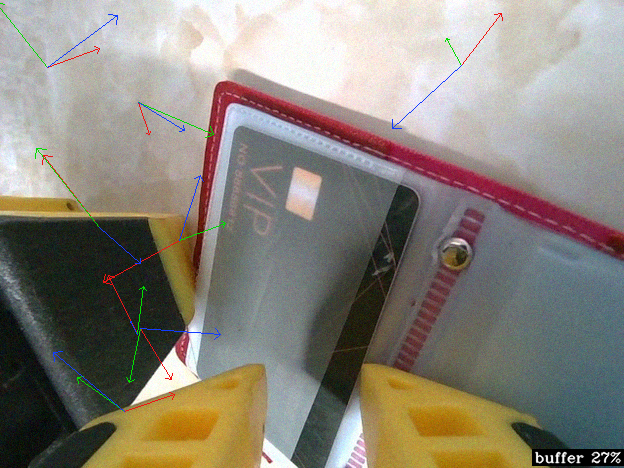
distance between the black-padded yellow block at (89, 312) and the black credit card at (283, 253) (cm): 4.9
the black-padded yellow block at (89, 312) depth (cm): 9.0
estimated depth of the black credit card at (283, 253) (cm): 10.4
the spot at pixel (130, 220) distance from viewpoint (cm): 9.8
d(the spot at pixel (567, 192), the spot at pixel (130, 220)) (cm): 9.7
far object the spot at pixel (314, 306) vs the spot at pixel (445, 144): spot at pixel (314, 306)
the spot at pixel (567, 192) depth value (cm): 6.7
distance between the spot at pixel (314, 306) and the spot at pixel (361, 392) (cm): 2.4
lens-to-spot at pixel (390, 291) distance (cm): 8.8
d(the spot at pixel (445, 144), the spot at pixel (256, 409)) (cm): 6.8
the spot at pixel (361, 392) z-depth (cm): 9.2
